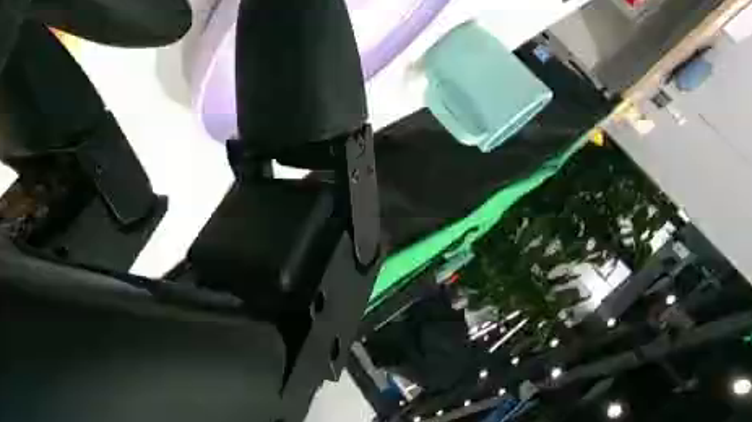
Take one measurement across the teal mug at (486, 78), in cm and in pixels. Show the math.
True span: about 8.6 cm
Opposite edges: (441, 124), (512, 53)
Apparent span = sqrt((512 - 441)^2 + (124 - 53)^2) = 100 px
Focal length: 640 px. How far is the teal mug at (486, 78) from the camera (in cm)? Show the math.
Distance from the camera = focal length * true span / apparent span = 640 * 8.6 / 100 = 55.0 cm
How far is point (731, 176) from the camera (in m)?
2.302
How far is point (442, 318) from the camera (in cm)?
366.5
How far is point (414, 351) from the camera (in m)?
3.621
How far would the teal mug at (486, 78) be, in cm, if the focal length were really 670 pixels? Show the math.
Distance from the camera = focal length * true span / apparent span = 670 * 8.6 / 100 = 57.6 cm
